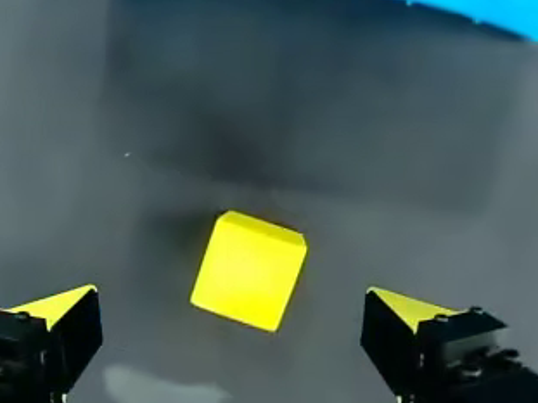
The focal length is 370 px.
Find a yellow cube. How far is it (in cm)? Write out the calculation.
Location: (248, 272)
Edge pixels: (203, 255), (294, 286)
Size in pixels = sqrt((294 - 203)^2 + (286 - 255)^2) = 96 px
Real size: about 3.1 cm
Distance = focal length * real size / size in pixels = 370 * 3.1 / 96 = 11.9 cm
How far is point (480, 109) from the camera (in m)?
0.132
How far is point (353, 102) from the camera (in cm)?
14.1
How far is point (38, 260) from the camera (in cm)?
15.5
